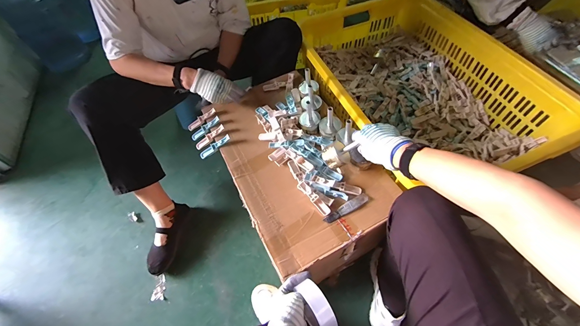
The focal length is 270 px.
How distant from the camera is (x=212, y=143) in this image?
75.3 cm

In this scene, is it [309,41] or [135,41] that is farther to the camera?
[309,41]

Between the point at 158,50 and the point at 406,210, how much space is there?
2.983 feet

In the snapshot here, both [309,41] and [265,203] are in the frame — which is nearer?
[265,203]

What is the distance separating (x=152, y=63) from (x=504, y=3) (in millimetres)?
1184

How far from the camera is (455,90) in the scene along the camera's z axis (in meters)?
1.023

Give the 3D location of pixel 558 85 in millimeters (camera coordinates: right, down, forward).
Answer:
(799, -230, 793)

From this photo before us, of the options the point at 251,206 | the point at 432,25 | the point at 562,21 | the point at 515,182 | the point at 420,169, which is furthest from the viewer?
the point at 562,21

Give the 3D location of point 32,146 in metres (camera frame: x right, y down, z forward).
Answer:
(-1.212, -0.077, 1.253)

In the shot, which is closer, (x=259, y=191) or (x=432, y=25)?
(x=259, y=191)

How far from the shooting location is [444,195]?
1.393 ft

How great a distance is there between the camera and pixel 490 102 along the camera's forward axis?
966 mm

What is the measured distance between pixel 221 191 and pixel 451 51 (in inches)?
41.90

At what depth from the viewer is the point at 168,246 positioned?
86.5 cm

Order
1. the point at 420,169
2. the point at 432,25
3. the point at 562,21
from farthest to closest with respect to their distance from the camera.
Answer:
the point at 562,21
the point at 432,25
the point at 420,169

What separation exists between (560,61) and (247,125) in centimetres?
121.7

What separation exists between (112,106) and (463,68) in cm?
121.7

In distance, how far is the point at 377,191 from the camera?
0.660 meters

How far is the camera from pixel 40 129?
1.323 m

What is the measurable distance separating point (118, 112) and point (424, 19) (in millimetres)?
1166

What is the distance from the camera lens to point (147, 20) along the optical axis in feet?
2.613

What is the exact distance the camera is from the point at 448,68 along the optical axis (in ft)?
3.418

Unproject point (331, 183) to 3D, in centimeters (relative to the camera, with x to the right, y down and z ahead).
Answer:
(10.0, 5.0, 65.1)
